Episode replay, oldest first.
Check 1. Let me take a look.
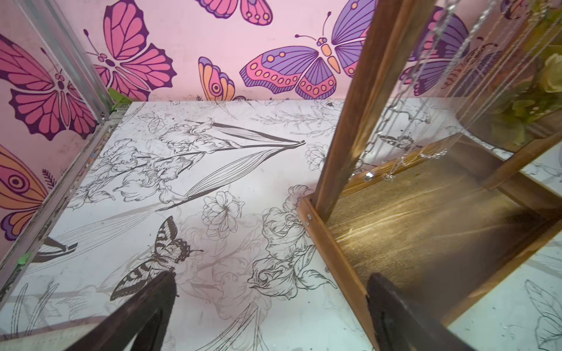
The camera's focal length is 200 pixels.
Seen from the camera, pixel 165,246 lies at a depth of 227 mm.
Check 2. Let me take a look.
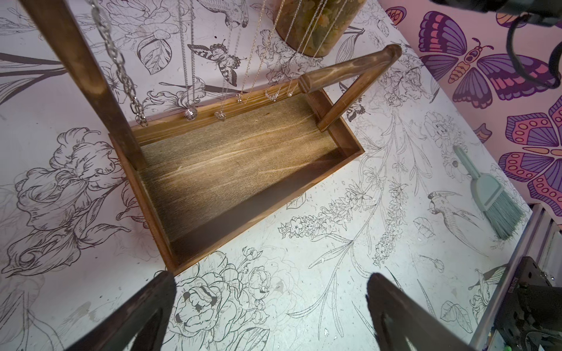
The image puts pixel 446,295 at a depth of 315 mm.
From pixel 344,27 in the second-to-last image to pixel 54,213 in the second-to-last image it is 532 mm.
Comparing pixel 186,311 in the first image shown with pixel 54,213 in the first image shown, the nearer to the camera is pixel 186,311 in the first image shown.
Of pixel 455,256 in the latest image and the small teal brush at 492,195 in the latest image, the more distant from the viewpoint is the small teal brush at 492,195 in the latest image.
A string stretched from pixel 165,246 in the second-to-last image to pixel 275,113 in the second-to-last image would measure 288 mm.
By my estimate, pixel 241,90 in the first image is 439 mm from the camera.
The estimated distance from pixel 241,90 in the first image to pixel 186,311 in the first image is 388 mm.
